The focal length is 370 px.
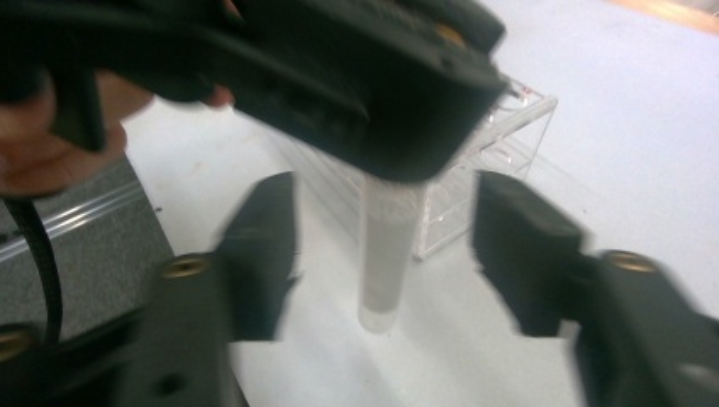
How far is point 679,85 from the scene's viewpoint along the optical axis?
29.9 cm

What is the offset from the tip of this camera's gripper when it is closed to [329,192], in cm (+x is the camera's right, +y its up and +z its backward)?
(-2.8, 1.4, -12.9)

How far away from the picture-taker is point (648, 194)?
230 mm

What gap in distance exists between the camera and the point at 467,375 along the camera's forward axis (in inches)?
6.58

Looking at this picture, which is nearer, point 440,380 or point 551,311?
point 551,311

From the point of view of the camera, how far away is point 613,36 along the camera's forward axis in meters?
0.35

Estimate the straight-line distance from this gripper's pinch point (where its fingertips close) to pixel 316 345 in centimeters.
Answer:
9.6

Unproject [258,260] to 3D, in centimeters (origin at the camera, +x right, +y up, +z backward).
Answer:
(-2.3, -1.3, -8.3)

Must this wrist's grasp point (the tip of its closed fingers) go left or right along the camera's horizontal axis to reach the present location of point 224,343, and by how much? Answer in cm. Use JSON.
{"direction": "left", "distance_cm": 3.1}

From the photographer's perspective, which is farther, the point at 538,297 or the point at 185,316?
the point at 538,297

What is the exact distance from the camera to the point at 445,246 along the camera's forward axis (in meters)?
0.21

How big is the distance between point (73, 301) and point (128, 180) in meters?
0.39

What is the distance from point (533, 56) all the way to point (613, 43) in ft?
0.27

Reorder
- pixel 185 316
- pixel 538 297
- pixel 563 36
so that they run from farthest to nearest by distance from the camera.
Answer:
pixel 563 36 > pixel 538 297 > pixel 185 316

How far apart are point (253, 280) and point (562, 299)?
73 mm

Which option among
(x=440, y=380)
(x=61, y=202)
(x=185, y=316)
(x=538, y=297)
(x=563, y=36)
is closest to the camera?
(x=185, y=316)

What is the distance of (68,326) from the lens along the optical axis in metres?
0.84

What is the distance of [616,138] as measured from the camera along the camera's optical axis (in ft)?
0.86

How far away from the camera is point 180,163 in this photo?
0.26 m

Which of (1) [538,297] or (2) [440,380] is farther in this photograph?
(2) [440,380]

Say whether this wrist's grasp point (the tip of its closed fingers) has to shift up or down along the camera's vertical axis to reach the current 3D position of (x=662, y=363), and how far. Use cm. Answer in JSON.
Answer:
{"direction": "down", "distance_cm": 1.7}

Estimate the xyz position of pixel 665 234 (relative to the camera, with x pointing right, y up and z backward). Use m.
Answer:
(0.176, -0.018, -0.211)

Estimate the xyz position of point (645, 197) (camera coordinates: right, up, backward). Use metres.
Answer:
(0.179, 0.004, -0.228)

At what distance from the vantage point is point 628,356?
6.2cm

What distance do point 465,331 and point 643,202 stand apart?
0.15m

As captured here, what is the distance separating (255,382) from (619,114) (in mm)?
310

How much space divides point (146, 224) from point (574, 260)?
1.13m
